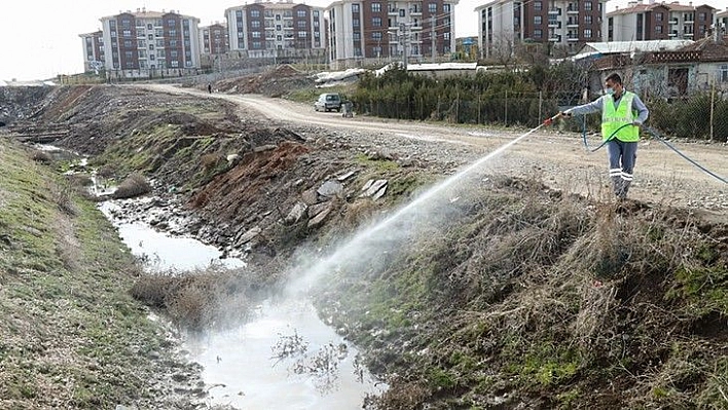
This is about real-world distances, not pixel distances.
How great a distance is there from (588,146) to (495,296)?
1048 centimetres

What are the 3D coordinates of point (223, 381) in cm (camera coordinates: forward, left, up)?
(1112, 223, -281)

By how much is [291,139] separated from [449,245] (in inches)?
651

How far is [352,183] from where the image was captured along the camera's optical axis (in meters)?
18.5

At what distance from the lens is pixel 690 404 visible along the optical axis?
6949 millimetres

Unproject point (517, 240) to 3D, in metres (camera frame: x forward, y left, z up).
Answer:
(11.01, -2.42, -0.57)

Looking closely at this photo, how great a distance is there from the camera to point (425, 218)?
13.9 meters

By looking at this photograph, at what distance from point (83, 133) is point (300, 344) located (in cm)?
4197

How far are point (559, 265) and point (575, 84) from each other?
96.6ft

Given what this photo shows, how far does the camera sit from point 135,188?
28234 mm

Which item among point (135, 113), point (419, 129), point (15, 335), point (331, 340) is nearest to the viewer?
point (15, 335)

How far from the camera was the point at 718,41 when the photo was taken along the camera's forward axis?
4862 centimetres

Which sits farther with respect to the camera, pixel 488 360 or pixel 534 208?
pixel 534 208

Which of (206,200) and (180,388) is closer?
(180,388)

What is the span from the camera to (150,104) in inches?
2203

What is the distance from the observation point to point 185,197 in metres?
26.0

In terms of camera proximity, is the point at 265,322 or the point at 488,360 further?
the point at 265,322

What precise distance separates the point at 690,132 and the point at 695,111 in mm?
630

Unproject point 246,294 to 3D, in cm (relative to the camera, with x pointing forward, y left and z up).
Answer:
(1466, 247, -188)

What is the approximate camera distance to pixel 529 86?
33.9 meters

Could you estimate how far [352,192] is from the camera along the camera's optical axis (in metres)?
17.8

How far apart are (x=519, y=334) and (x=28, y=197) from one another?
16597 millimetres

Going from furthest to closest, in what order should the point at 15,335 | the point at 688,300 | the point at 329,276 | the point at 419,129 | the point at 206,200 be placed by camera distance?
the point at 419,129 > the point at 206,200 > the point at 329,276 > the point at 15,335 > the point at 688,300
